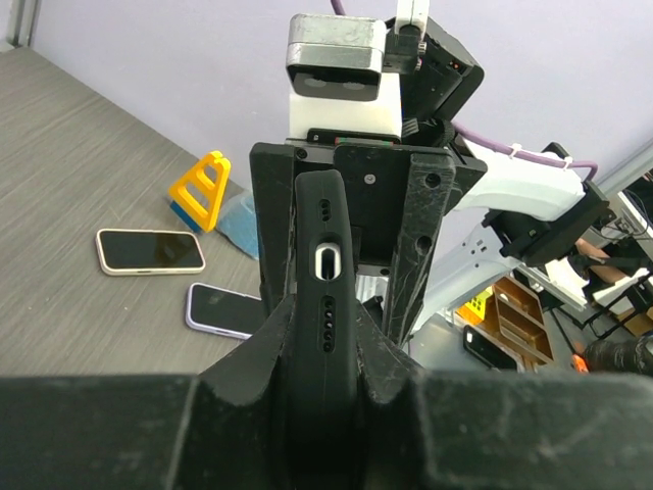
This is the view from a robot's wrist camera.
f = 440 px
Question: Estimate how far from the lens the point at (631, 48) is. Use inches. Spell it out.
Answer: twenty-seven inches

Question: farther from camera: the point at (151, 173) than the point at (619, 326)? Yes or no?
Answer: no

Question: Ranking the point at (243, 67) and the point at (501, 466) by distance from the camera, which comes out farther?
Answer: the point at (243, 67)

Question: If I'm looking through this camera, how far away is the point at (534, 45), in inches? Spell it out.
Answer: twenty-eight inches

